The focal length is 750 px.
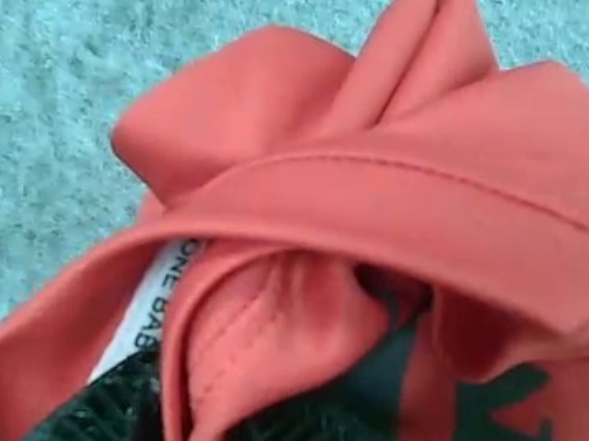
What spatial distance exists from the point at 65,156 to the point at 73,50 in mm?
28

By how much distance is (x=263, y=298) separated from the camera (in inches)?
4.54

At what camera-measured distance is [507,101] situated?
4.81 inches

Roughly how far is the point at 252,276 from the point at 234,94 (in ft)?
0.11

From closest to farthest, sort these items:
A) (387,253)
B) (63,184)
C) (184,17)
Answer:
(387,253) → (63,184) → (184,17)

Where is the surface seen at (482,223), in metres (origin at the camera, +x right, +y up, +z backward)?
(0.026, -0.001, -0.108)

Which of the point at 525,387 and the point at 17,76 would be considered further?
the point at 17,76

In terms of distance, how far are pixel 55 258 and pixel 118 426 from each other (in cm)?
6.2

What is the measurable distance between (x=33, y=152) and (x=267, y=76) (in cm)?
6.2

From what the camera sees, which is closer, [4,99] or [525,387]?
[525,387]

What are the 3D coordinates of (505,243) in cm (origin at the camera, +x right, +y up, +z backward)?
(2.9, -0.3, -10.7)

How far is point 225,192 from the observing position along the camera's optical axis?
0.12m

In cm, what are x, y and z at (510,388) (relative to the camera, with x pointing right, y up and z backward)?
(3.7, -2.9, -13.0)

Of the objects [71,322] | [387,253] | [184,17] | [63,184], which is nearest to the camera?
[387,253]

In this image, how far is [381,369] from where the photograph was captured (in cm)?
12.9

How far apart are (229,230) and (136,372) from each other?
2.9cm

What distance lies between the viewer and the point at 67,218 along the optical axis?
0.528 ft

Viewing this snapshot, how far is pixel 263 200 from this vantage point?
11.2 centimetres

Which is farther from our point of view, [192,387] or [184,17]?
[184,17]

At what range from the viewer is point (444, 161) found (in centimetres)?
11.2

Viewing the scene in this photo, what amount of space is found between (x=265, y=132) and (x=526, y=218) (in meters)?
0.04

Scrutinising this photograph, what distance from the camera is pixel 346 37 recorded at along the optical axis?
0.677ft

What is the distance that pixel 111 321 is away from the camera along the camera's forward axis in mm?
130
